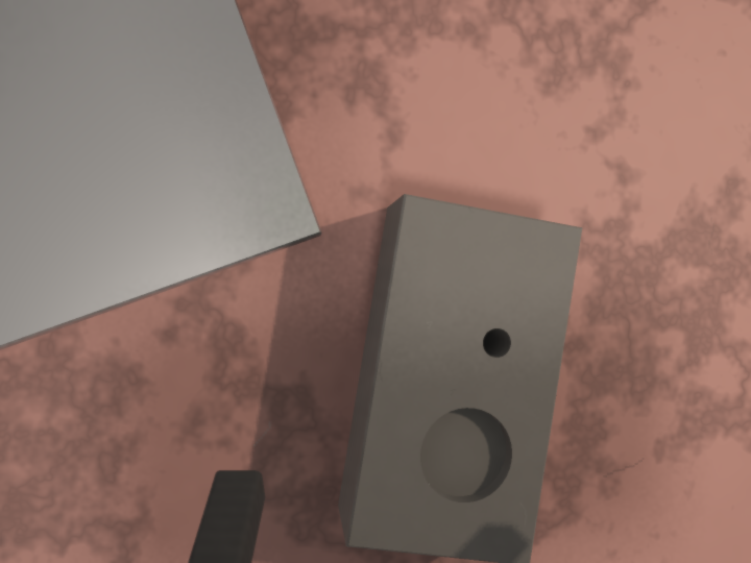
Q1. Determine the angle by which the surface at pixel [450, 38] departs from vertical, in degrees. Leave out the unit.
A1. 90

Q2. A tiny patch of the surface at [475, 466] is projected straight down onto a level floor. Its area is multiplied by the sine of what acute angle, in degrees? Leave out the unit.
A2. 90

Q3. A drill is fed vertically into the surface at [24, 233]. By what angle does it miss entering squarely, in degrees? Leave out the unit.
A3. 0

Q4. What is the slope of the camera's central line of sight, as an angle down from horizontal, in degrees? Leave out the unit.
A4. 82

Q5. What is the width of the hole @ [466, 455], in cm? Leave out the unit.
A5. 2

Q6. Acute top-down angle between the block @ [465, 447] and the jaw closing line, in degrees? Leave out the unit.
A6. 81

